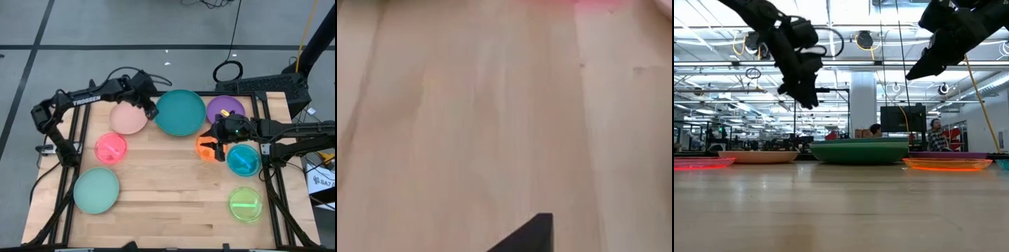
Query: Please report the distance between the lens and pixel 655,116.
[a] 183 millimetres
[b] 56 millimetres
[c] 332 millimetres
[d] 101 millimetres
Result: [c]
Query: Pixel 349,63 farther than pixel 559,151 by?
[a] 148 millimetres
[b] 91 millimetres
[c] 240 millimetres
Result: [b]
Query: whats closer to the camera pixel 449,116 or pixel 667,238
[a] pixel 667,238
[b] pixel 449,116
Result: [a]
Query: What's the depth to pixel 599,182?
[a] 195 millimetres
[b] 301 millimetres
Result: [b]
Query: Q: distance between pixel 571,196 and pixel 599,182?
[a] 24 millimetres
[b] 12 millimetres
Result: [a]
